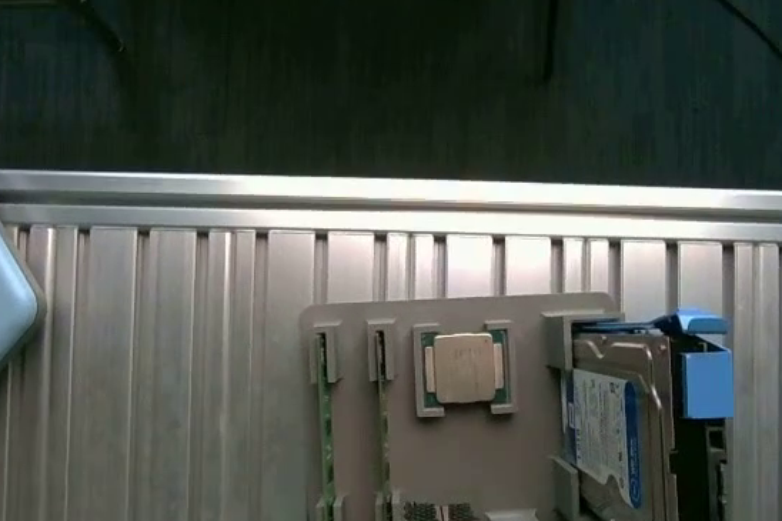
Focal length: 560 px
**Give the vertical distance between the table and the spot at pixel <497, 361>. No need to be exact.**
2 centimeters.

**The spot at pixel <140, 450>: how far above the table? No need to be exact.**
0 centimeters.

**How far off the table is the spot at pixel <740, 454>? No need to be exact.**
0 centimeters.

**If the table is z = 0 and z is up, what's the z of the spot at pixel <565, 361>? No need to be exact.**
5 centimeters.

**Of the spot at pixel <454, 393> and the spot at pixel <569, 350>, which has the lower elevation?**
The spot at pixel <454, 393>.

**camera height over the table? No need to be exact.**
38 centimeters.

